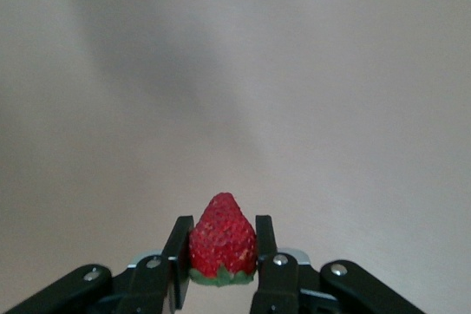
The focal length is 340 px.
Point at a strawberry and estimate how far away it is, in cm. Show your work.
Position in the image: (222, 240)
Endpoints: (222, 192), (222, 284)
Span in pixels = 284 − 192 = 92 px
Real span ≈ 4.0 cm
Depth = focal length × real span ÷ span in pixels = 340 × 4.0 ÷ 92 = 14.8 cm
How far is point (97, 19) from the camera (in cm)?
33.0
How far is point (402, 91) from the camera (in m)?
0.31
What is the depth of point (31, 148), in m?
0.32
